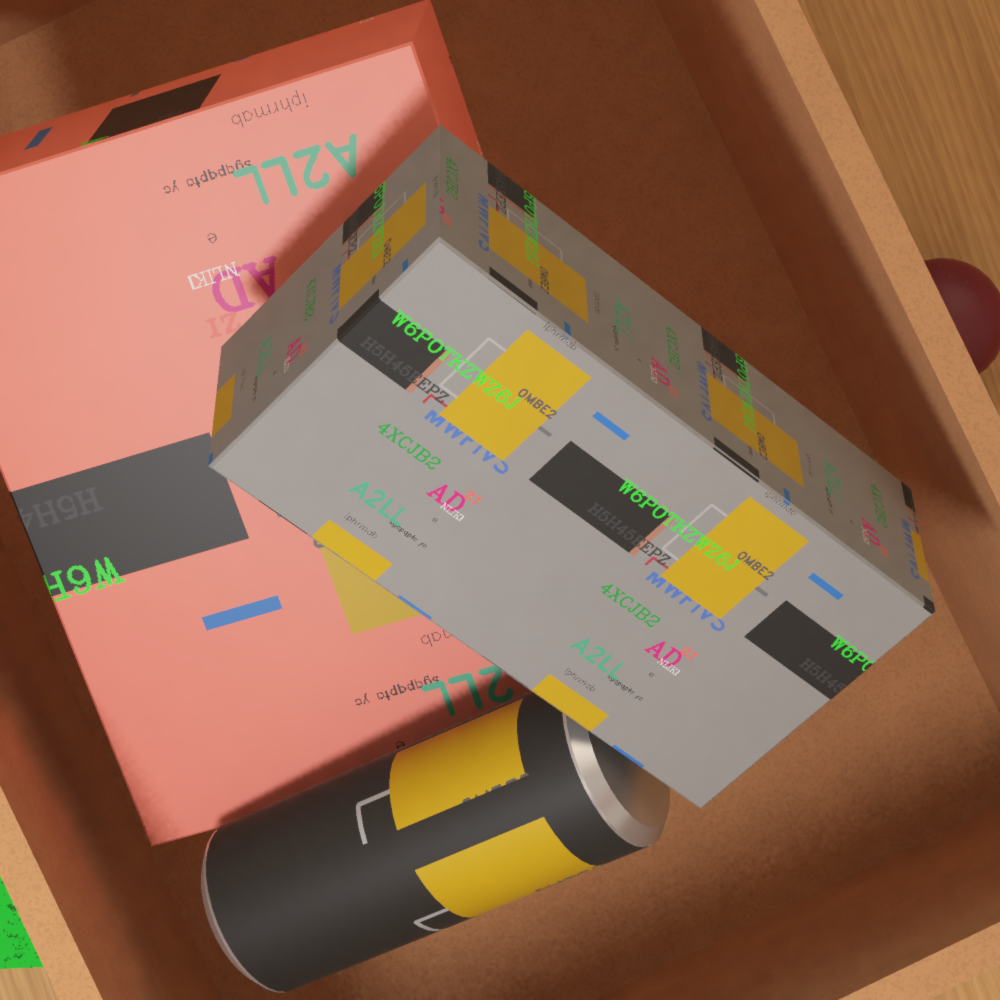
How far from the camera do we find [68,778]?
3.344 ft

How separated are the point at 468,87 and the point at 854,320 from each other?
0.603ft

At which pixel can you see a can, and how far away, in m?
[423,842], 0.928 m

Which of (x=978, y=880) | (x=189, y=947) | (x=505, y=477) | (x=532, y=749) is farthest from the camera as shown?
(x=189, y=947)

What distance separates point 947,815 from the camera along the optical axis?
111.7cm

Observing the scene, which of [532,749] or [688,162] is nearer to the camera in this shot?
[532,749]

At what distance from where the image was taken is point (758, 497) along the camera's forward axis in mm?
862

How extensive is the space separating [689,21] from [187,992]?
0.35 m

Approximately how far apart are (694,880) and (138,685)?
0.23m

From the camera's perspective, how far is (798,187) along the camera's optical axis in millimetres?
993

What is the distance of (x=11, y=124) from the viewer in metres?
1.12

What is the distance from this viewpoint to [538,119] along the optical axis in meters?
1.12

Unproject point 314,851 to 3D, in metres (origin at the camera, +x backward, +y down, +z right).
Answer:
(-0.944, 0.101, -0.053)

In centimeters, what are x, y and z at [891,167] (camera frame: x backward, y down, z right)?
(-112.4, -11.3, 13.3)

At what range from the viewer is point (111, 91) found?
3.679 feet

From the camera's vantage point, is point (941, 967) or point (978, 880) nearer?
point (941, 967)

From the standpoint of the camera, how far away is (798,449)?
0.89 meters
